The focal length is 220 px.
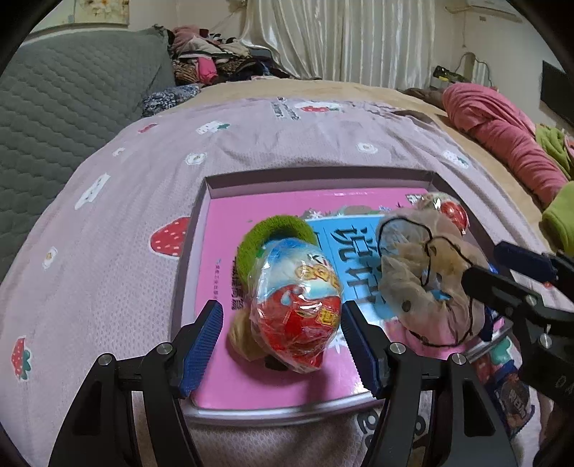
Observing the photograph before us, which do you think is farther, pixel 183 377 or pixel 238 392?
pixel 238 392

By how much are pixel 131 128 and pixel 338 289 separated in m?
0.72

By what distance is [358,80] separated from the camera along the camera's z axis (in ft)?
6.14

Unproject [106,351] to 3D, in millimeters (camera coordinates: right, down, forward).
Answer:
(-144, 85, 121)

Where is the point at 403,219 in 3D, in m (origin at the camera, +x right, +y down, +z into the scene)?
(0.092, -0.020, 0.151)

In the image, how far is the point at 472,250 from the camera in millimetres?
114

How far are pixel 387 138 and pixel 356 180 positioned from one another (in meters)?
0.20

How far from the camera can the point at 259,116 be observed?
0.43 m

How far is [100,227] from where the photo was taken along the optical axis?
0.21m

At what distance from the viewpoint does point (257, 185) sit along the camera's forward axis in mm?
241

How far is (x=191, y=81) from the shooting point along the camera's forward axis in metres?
1.04

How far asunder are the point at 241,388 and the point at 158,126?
0.60 metres

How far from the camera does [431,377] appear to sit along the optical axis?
0.06 meters

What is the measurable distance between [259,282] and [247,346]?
0.154 ft

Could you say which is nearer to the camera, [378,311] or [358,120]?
[378,311]

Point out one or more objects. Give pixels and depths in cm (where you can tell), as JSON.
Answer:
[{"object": "wrapped toy egg", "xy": [298, 305], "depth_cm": 9.4}, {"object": "green hair ring", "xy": [266, 234]}, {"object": "shallow box lid", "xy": [316, 181], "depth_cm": 24.7}, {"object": "beige scrunchie", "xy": [423, 280], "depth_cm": 13.7}, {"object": "lilac strawberry-print blanket", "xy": [251, 137], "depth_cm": 34.6}]

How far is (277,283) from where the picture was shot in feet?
0.33

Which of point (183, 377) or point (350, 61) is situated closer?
point (183, 377)
